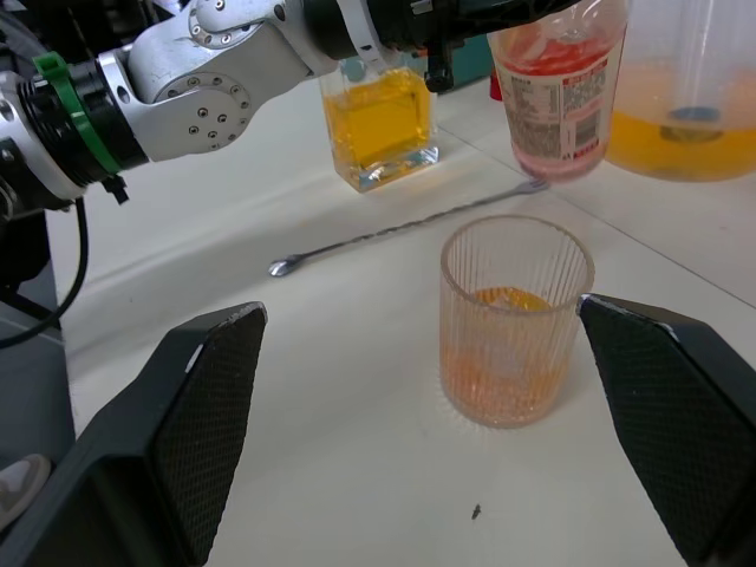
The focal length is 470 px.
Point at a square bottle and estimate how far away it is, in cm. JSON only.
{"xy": [379, 125], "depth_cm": 39.5}
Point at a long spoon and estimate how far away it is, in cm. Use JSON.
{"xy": [284, 267], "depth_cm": 35.2}
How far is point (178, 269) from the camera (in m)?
0.362
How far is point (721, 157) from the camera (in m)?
0.383
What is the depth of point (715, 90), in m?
0.352
